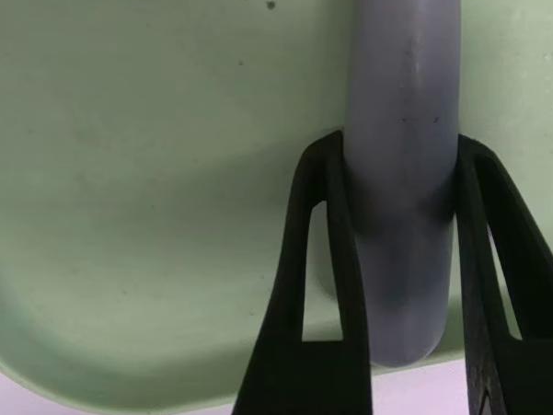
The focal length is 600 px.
Which is the more faraway one, pixel (90, 34) or pixel (447, 405)?
Pixel (447, 405).
distance from camera to the peeler @ (402, 121)?
95 mm.
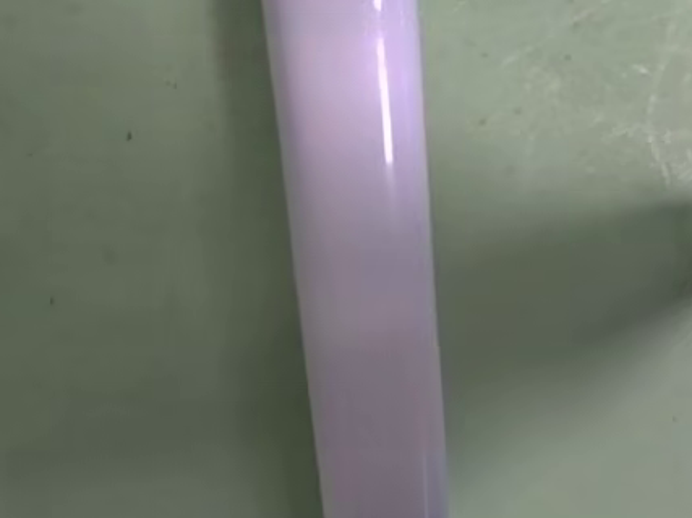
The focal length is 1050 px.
distance from camera to the marker @ (357, 261)?
115 mm.
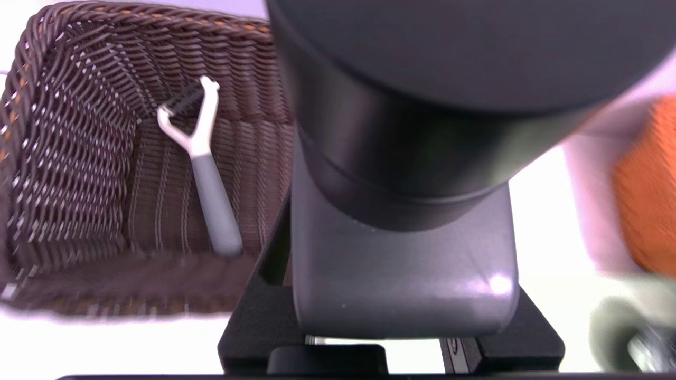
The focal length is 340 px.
distance from camera to the white peeler @ (203, 159)?
278 mm.
